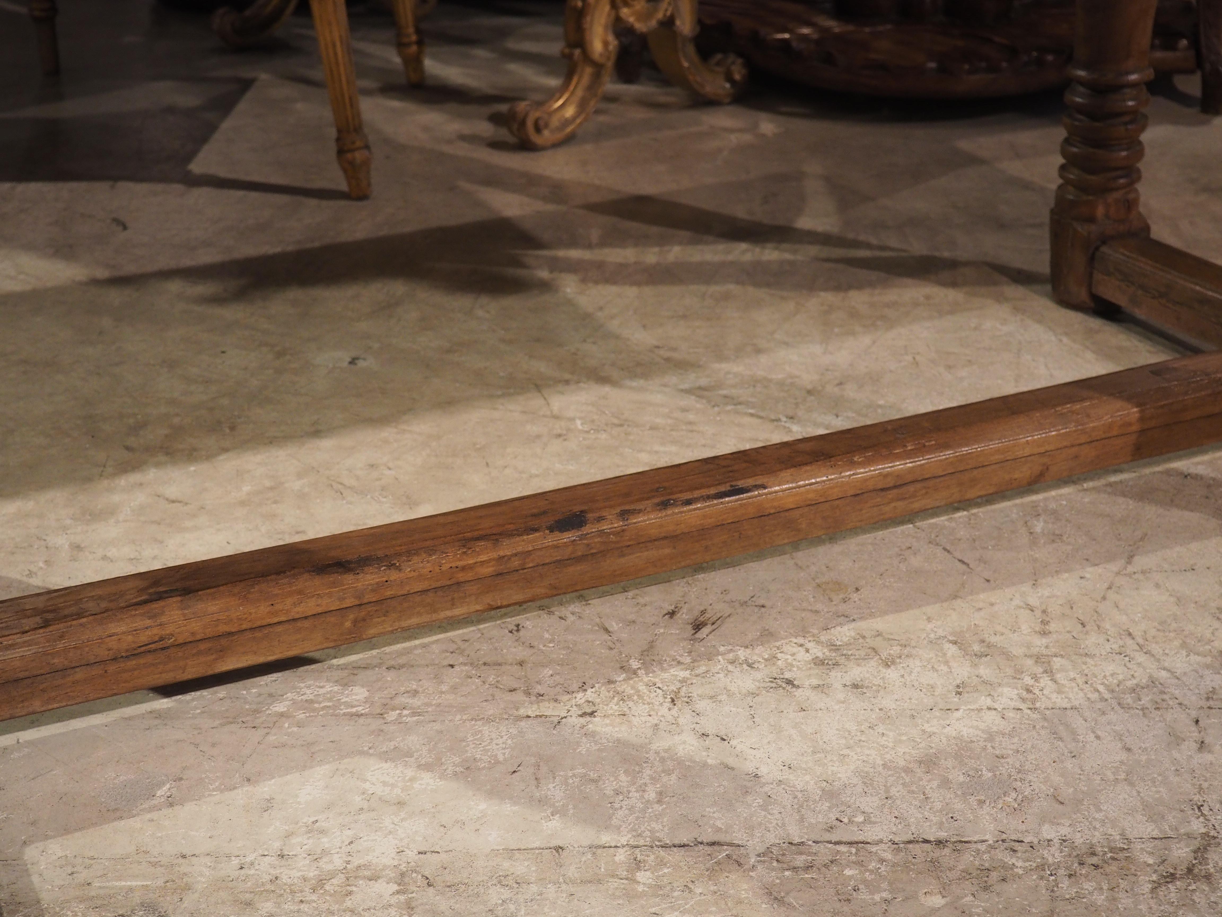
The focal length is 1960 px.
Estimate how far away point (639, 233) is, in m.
1.931
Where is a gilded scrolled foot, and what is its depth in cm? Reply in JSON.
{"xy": [561, 105], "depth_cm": 218.3}
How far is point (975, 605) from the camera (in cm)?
137.9
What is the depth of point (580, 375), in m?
1.648
